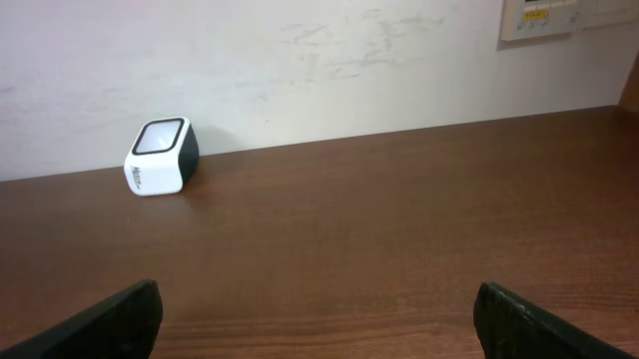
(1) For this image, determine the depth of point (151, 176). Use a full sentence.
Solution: Along the camera's viewing axis, point (151, 176) is 50.3cm out.
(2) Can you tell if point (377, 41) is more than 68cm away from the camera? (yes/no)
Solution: no
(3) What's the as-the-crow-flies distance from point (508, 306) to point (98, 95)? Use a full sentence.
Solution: Going straight from point (508, 306) to point (98, 95) covers 69.3cm.
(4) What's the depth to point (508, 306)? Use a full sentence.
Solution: Point (508, 306) lies at roughly 7.9cm from the camera.
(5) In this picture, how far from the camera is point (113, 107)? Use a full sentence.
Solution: Looking through the camera, point (113, 107) is about 59.2cm away.
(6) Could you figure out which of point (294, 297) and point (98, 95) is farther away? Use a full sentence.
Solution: As for point (294, 297) and point (98, 95), the farther away is point (98, 95).
